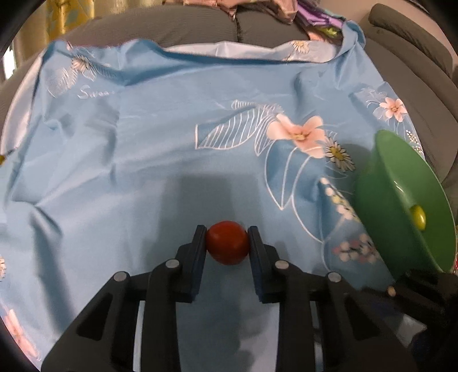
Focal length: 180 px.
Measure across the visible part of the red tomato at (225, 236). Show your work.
Real size ≈ 2.9 cm
Opposite edges: (222, 220), (231, 265)
Size in pixels = √((231 - 222)² + (265 - 220)²) = 46 px
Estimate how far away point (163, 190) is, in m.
0.152
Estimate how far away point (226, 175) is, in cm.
16.7
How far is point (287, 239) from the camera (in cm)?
14.3
